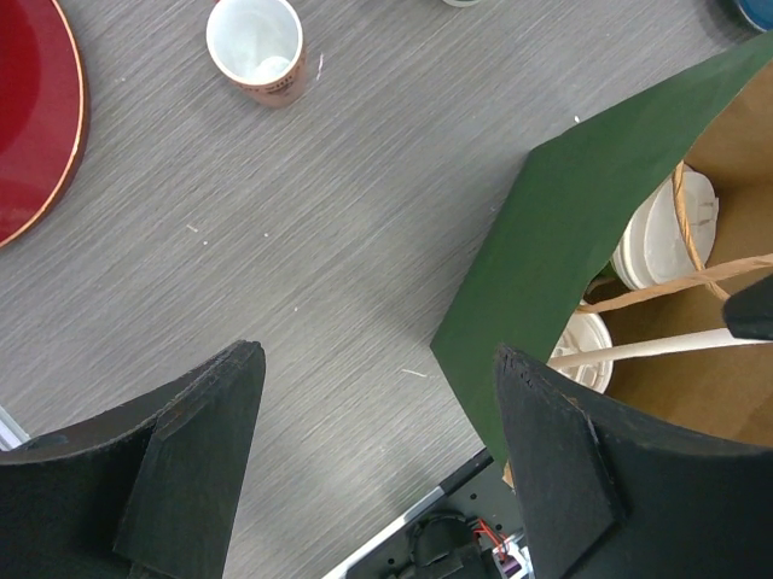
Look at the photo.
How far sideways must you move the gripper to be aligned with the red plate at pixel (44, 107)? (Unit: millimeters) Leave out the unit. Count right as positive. -297
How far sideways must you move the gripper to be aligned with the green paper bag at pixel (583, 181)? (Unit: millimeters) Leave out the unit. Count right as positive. +103
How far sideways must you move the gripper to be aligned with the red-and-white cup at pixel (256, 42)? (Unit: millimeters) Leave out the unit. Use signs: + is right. -103
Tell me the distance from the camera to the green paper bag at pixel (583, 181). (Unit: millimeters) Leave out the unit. 237
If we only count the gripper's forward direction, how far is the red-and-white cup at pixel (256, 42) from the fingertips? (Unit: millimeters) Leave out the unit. 329
